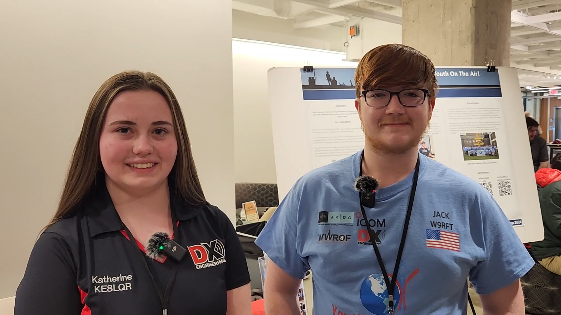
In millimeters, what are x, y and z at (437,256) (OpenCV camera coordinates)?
(420, 266, 1168)

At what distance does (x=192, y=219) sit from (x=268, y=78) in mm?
1048

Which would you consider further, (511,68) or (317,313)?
(511,68)

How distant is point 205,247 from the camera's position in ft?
4.06

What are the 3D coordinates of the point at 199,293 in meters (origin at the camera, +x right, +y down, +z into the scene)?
(-0.22, 0.37, 1.17)

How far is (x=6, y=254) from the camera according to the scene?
2.72 m

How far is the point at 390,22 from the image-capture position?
247 inches

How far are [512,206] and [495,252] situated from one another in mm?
1280

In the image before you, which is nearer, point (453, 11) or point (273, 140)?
point (273, 140)

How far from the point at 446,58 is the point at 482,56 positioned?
246mm

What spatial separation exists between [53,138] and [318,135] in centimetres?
184

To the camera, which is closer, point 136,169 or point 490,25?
point 136,169

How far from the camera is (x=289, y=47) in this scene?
22.1 ft

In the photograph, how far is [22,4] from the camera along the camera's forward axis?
9.03 feet

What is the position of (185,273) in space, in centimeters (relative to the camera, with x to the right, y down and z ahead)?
(-25, 31, 117)

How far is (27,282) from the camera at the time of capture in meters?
1.02

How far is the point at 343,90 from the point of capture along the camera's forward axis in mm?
2217

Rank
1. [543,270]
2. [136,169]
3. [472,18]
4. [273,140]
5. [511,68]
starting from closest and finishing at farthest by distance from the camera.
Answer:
[136,169] < [273,140] < [511,68] < [472,18] < [543,270]

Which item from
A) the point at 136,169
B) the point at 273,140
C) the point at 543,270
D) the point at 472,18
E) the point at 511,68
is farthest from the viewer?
the point at 543,270

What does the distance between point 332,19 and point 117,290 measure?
5.77 meters

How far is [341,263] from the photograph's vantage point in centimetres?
122

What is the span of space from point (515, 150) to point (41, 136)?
2.88 m

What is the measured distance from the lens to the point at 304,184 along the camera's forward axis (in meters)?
1.35
